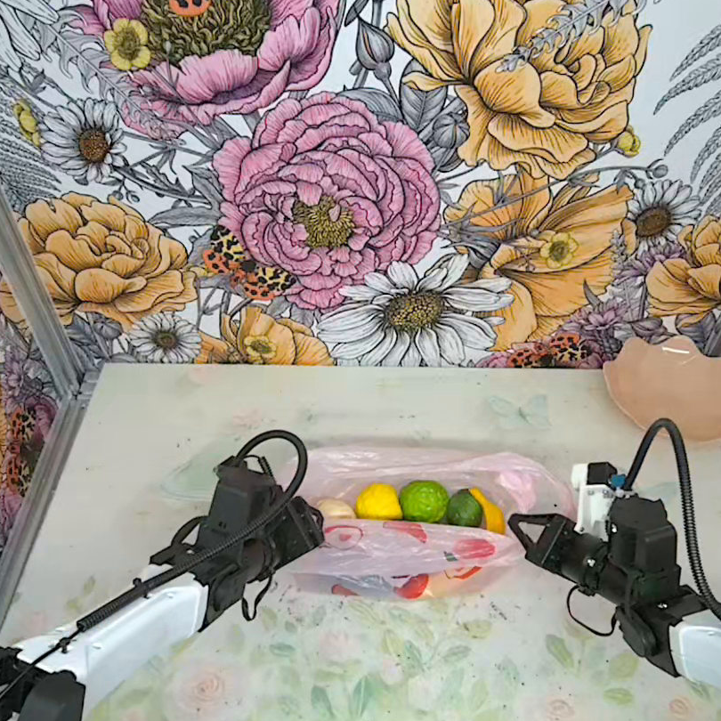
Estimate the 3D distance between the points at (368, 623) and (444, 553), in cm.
15.6
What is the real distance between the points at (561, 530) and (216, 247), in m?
0.68
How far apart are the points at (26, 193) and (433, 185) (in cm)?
60.4
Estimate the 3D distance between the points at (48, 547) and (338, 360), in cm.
58.1
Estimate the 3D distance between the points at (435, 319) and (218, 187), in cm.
42.0
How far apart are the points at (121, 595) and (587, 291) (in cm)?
91.0
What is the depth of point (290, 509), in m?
0.81
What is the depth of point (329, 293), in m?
1.15
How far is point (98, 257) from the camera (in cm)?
108.7
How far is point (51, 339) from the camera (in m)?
1.19
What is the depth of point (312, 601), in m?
0.95
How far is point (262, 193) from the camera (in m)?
1.00
